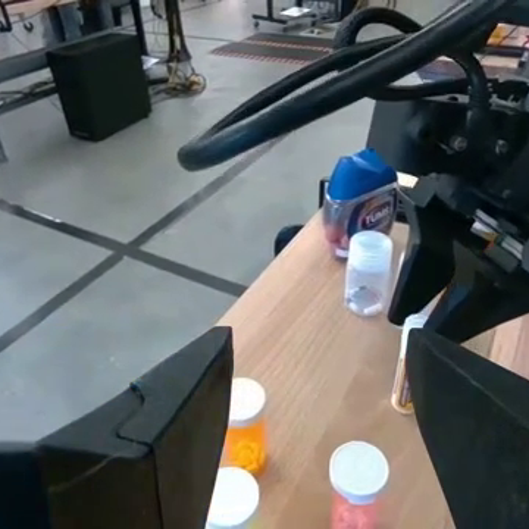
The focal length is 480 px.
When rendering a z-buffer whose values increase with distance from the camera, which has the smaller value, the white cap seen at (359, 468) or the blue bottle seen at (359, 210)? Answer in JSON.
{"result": "the white cap"}

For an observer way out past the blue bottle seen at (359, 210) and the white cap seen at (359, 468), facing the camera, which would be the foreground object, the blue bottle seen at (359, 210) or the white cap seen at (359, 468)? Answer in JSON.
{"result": "the blue bottle"}

